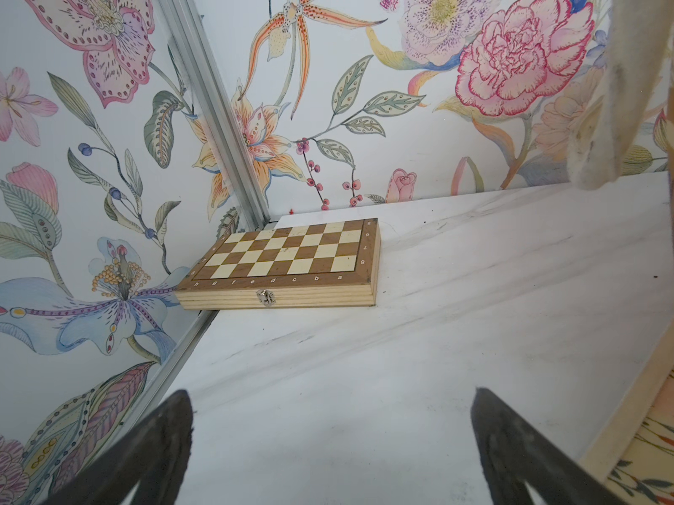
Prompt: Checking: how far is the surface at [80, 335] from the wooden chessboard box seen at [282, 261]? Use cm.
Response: 20.9 cm.

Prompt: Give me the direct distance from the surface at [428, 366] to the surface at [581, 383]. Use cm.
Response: 9.9 cm.

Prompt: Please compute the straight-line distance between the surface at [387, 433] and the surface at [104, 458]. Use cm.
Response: 17.4 cm.

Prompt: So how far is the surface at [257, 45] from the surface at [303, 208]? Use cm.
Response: 25.5 cm.

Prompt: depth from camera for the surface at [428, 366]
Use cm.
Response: 23.0 cm.

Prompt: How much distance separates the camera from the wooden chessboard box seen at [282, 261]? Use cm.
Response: 33.5 cm.

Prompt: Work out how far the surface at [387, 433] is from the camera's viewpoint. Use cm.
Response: 19.8 cm.

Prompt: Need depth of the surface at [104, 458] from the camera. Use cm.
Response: 6.7 cm.

